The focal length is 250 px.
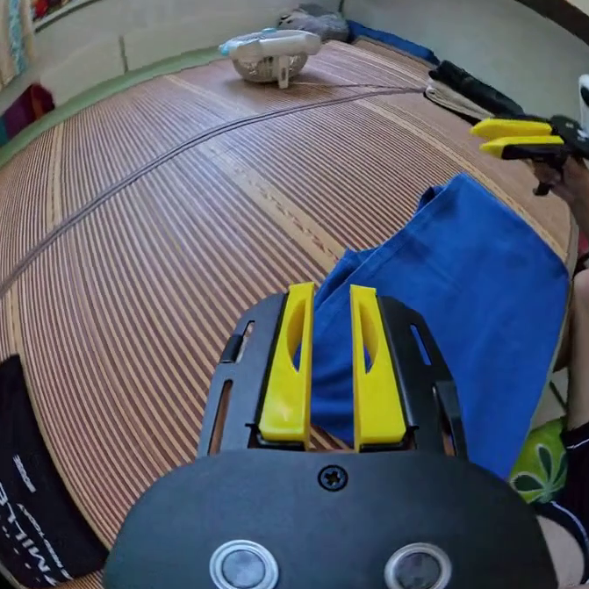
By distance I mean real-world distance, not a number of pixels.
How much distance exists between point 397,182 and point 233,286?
0.403 metres

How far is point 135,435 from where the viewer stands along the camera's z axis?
253 millimetres

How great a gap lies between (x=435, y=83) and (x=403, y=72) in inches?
16.80

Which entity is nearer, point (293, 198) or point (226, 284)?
point (226, 284)

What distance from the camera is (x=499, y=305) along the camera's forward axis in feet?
1.137

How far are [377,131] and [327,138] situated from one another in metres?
0.165

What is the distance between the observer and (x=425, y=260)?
0.369 meters

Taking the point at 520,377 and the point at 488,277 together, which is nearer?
the point at 520,377

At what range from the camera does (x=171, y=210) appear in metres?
0.405

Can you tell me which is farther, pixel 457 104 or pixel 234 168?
pixel 457 104

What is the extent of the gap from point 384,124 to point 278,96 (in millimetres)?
360

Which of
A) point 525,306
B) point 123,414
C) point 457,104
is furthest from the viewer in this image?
point 457,104

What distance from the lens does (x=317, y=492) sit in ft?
0.148

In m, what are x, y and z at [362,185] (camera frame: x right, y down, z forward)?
(0.133, -0.219, 0.453)

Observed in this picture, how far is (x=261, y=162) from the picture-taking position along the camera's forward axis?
46.5 centimetres

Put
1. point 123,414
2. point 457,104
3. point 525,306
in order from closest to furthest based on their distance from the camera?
point 123,414, point 525,306, point 457,104

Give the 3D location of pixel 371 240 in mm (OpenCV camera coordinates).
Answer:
(128, -91, 392)

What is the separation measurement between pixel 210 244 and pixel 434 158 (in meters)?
0.597

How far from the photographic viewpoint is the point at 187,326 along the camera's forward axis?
0.317 metres

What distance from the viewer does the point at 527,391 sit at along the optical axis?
0.274 m

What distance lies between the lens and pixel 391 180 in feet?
1.547

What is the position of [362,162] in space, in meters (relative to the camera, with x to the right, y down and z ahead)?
(0.146, -0.295, 0.489)

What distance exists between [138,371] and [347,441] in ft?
0.926
